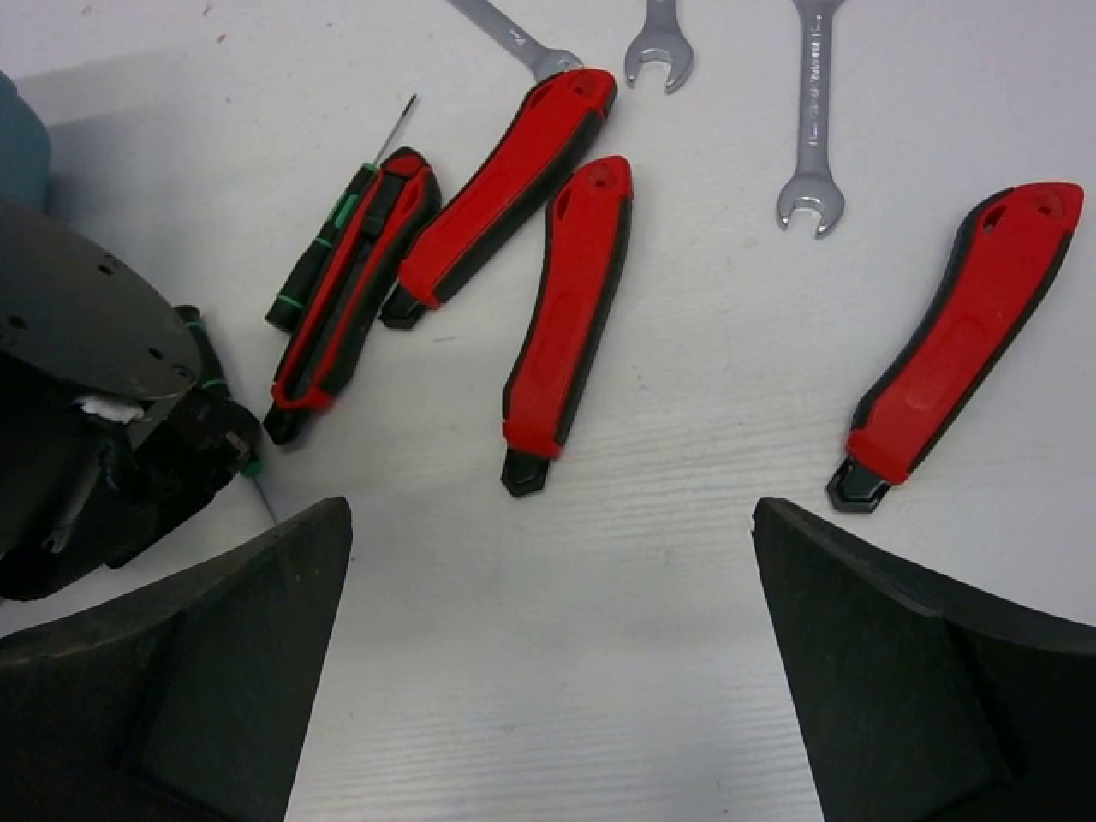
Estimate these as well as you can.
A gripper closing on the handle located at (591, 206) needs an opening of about 3.0 cm.
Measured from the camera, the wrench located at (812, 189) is 30.6 cm away.
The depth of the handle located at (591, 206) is 30.3 cm.
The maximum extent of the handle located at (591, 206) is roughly 15.8 cm.
